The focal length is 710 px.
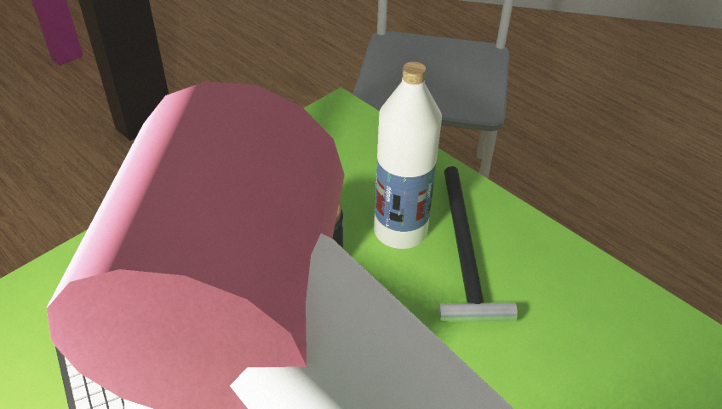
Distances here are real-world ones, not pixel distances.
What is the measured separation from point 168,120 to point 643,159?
252.9 centimetres

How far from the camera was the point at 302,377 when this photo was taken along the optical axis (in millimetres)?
268

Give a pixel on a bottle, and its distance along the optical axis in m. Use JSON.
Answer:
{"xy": [406, 161], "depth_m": 1.002}

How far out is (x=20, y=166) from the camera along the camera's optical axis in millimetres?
2488

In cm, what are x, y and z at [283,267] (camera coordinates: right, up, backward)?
(-2.9, -2.3, -26.4)

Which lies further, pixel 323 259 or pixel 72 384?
pixel 72 384

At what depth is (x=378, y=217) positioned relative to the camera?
111.5cm

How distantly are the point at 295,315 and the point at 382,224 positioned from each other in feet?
2.81

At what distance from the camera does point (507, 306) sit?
3.358 ft

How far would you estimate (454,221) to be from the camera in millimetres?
1151

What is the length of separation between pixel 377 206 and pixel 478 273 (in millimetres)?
183

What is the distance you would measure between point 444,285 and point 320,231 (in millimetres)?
805

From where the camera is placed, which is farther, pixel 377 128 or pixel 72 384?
pixel 377 128

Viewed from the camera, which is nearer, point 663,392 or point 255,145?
point 255,145

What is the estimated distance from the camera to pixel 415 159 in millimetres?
1000

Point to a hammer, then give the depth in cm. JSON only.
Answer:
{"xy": [469, 267], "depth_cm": 107.4}

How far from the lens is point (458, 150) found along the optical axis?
2.59m

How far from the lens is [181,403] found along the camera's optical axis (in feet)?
0.98

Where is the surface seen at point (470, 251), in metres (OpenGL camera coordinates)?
(0.168, -0.073, -1.098)
